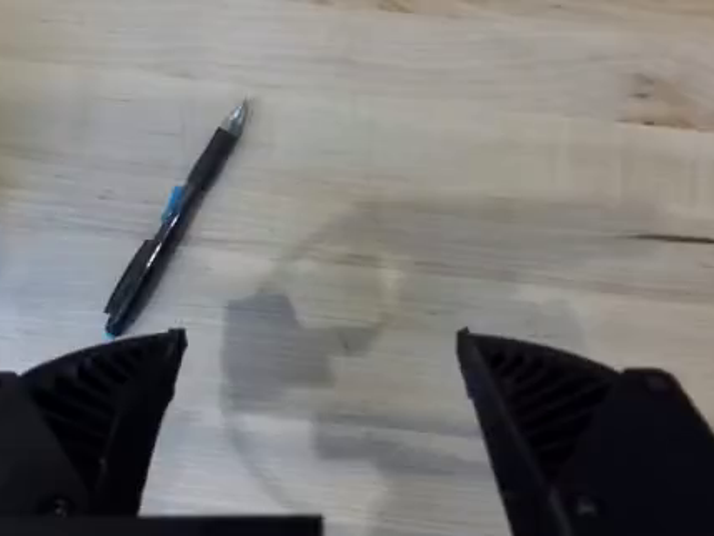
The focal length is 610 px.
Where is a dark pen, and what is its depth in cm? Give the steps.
Location: (138, 280)
Endpoints: (108, 334), (238, 105)
Apparent size = sqrt((238 - 108)**2 + (334 - 105)**2) = 263 px
Physical size ~ 14.3 cm
Distance = focal length * physical size / apparent size = 610 * 14.3 / 263 = 33.2 cm
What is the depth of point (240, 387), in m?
0.341
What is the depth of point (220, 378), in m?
0.341
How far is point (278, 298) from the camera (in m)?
0.337
